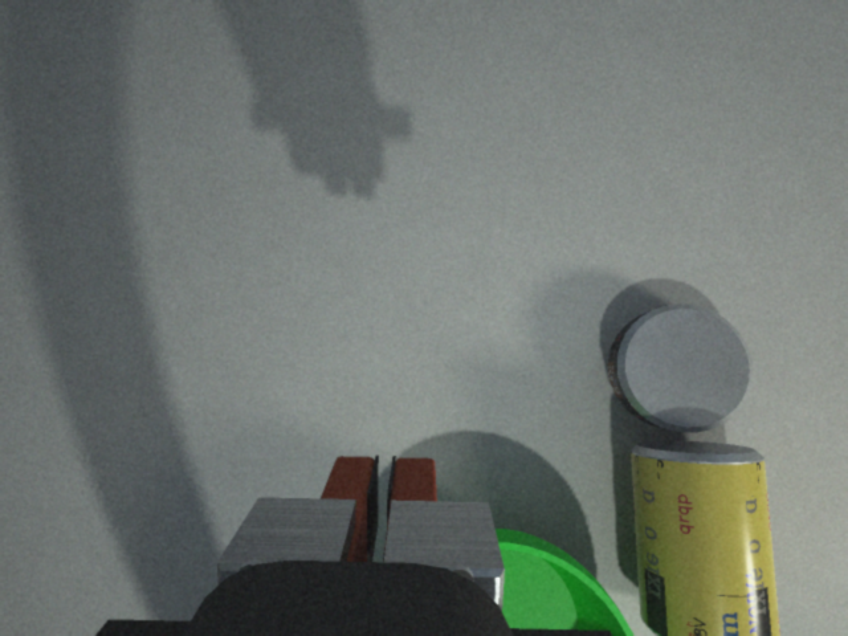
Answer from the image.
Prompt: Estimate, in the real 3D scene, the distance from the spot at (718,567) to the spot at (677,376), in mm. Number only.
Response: 111

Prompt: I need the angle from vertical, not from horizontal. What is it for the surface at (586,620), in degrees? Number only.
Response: 28

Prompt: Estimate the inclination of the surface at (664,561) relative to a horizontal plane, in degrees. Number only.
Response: 52

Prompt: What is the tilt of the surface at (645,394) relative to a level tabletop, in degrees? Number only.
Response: 0

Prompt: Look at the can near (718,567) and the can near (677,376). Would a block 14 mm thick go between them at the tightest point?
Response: No

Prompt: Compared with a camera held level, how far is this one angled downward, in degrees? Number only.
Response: 80

